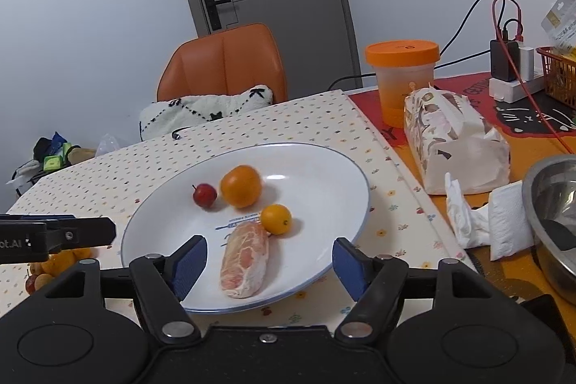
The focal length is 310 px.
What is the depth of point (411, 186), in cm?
25.7
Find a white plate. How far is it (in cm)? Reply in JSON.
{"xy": [321, 177], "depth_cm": 27.7}
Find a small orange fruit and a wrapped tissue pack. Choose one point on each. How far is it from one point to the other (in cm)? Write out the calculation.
Small orange fruit: at (276, 219), depth ≈ 23.7 cm
Wrapped tissue pack: at (455, 144), depth ≈ 22.1 cm
Offset across the image ≈ 16.2 cm
Depth offset = 23.7 − 22.1 = 1.6 cm
Total distance = √(offset across the image² + depth offset²) = √(16.2² + 1.6²) = 16.3 cm
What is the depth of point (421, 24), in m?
0.923
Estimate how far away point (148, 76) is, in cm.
166.1
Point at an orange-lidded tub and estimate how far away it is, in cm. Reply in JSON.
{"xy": [402, 79], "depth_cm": 34.0}
